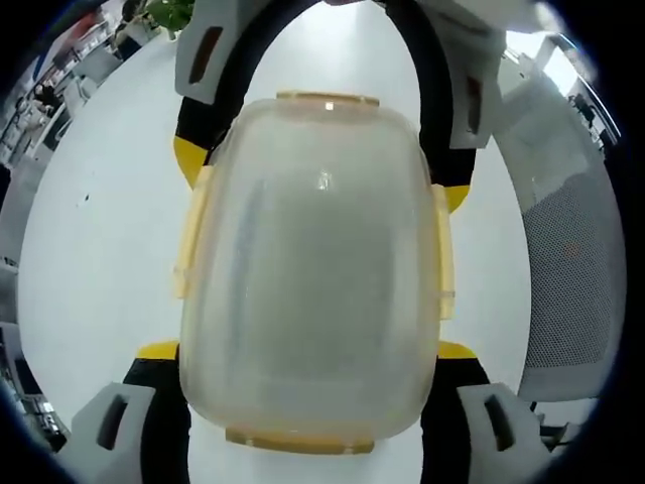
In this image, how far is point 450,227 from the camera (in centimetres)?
16.0

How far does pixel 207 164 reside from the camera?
9.7 centimetres

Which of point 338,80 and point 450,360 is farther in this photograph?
point 338,80

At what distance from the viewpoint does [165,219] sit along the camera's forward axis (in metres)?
0.161

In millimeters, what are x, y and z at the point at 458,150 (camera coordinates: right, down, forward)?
(65, -43, 75)

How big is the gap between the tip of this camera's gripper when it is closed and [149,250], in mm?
159

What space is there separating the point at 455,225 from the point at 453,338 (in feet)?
0.318

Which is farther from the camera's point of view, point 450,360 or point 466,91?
point 450,360

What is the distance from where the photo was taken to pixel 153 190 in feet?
0.558

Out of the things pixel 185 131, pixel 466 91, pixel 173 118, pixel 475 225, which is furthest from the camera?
pixel 173 118

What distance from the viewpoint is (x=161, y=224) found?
159 mm

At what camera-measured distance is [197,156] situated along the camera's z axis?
94mm

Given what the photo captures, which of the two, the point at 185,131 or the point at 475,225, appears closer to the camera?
the point at 185,131

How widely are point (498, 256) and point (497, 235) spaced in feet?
0.074

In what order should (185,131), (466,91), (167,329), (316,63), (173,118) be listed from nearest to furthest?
(466,91) → (185,131) → (167,329) → (173,118) → (316,63)

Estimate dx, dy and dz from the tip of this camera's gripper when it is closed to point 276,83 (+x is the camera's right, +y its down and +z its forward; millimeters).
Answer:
(-47, -255, 87)

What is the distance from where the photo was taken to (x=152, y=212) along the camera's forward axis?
0.535 feet

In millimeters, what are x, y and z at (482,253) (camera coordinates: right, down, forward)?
(154, 8, 153)

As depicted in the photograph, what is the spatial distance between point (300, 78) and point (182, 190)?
200mm

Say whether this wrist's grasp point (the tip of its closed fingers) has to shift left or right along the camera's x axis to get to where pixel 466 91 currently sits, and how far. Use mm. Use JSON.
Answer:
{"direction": "right", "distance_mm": 60}

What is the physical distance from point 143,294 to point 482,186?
355 millimetres

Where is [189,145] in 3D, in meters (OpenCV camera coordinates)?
(-0.065, -0.051, 0.088)

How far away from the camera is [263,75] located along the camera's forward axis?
0.219 metres

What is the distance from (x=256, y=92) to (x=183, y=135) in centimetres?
18.1

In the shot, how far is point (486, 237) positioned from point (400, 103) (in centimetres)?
18.2

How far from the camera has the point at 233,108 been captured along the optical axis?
78mm

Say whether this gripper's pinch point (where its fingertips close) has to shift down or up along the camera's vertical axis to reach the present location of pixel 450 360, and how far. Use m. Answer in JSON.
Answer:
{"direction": "down", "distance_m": 0.022}
